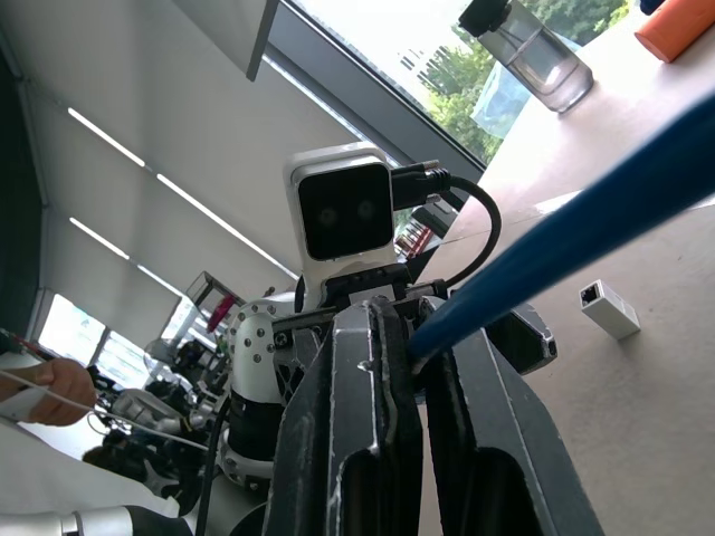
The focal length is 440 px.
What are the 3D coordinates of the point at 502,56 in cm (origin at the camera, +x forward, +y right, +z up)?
(58.1, 20.0, 28.3)

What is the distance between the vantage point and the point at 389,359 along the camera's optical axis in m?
0.071

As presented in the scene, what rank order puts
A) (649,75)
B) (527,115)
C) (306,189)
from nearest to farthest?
1. (306,189)
2. (649,75)
3. (527,115)

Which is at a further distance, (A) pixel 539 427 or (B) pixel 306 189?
(B) pixel 306 189

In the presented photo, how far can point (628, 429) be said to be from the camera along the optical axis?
231mm

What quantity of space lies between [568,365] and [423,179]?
0.178 metres

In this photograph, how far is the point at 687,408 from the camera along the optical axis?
211 mm

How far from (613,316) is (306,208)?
197 mm

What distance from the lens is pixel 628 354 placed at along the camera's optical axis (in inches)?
10.16

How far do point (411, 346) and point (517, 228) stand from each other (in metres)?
0.455

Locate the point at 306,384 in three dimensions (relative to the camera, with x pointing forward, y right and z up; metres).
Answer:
(0.069, -0.007, -0.018)

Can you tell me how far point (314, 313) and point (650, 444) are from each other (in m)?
0.179

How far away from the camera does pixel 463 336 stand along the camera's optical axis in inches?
2.58

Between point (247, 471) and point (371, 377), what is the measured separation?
0.243 meters

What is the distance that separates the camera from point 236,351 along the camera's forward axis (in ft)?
0.892

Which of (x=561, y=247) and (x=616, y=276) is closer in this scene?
(x=561, y=247)

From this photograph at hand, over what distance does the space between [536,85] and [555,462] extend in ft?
2.051

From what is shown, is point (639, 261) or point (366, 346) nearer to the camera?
point (366, 346)

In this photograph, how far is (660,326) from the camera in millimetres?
250

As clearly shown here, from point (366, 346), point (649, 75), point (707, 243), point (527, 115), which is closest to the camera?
point (366, 346)

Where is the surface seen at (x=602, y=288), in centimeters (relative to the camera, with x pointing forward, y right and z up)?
(26.2, 15.0, -1.2)

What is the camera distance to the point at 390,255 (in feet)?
0.683

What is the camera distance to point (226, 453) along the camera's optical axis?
27.6 centimetres
